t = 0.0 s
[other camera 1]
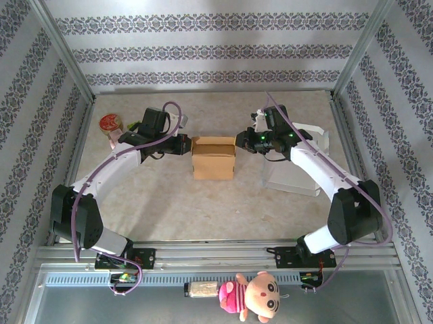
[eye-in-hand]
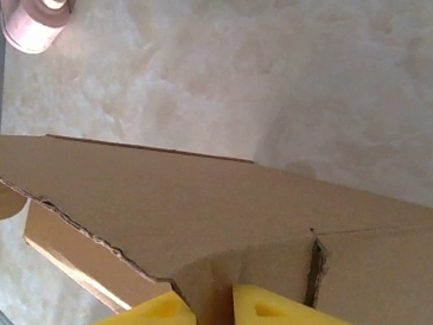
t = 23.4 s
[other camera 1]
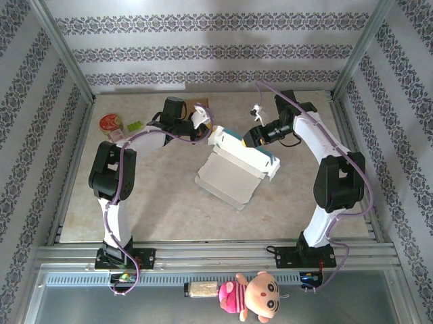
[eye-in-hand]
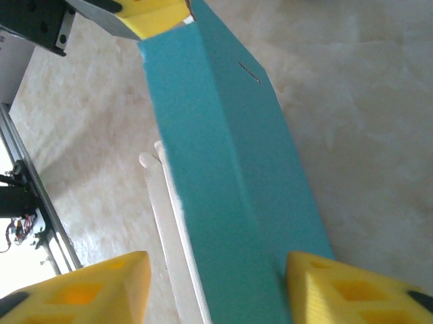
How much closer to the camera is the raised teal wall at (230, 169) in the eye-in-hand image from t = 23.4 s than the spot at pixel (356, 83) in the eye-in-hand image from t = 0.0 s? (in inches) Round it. 7 in
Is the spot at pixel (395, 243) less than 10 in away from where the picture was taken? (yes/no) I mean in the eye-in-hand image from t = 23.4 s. Yes
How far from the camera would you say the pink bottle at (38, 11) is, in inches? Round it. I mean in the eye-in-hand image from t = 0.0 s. 19 in
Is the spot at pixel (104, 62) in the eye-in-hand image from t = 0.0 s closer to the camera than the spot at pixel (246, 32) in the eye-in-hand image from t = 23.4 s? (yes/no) No
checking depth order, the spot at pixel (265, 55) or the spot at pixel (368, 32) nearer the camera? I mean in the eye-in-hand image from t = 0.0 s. The spot at pixel (368, 32)
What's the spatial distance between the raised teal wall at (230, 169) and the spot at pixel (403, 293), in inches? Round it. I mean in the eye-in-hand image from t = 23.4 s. 2 in
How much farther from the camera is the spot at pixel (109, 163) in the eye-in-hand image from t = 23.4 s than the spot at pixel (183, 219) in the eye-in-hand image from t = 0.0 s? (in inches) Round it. 11 in
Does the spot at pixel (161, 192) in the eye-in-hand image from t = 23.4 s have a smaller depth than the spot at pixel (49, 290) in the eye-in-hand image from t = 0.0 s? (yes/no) Yes
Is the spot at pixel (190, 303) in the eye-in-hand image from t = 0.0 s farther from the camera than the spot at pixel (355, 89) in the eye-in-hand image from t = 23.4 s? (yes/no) No
